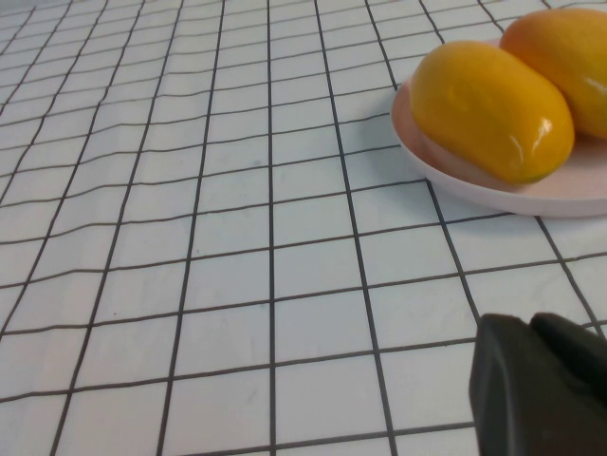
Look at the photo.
> Can you tell if the pink plate located at (474, 190) is more than 0.51 m away from the camera?
Options: No | Yes
No
> From where this photo was taken, how far away is the fruit located at (492, 108)?
Options: 0.30 m | 1.24 m | 2.52 m | 0.61 m
0.30 m
> whats closer to the camera the spot at (204, 441) or the spot at (248, 107)
Options: the spot at (248, 107) | the spot at (204, 441)
the spot at (204, 441)
